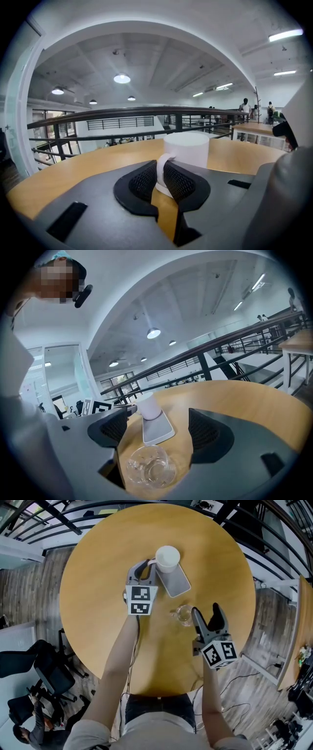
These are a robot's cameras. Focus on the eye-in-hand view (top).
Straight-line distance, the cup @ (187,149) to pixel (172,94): 6.74 m.
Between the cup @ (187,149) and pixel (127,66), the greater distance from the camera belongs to pixel (127,66).
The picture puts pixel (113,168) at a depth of 0.19 m.
